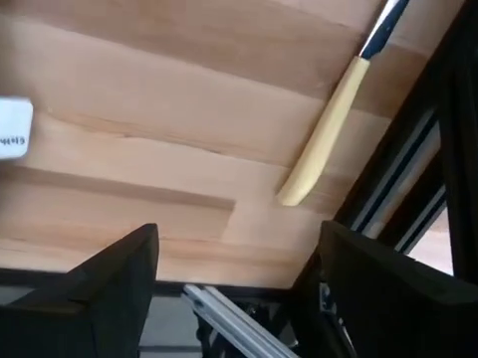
horizontal and vertical TCP correction for the black frame rail near (471, 149)	5.4 inches to the right, 0.4 inches up
required lateral move for the yellow-handled knife near (321, 149)	right
end effector approach distance the black frame rail near (471, 149)	3.0 inches
gripper advance needed to reach the yellow-handled knife near (321, 149)	4.7 inches
